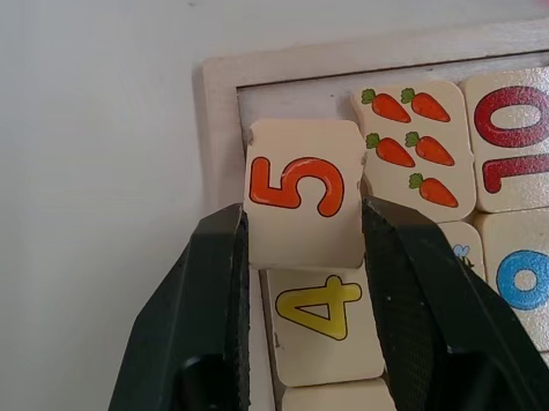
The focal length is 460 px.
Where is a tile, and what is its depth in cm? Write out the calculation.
Location: (519, 110)
Endpoints: (515, 70), (533, 206)
Span in the image = sqrt((533 - 515)**2 + (206 - 70)**2) = 137 px
True span ~ 3.5 cm
Distance = focal length * true span / span in the image = 460 * 3.5 / 137 = 11.8 cm
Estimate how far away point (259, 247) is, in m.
0.096
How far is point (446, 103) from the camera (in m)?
0.115
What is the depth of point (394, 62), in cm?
11.8
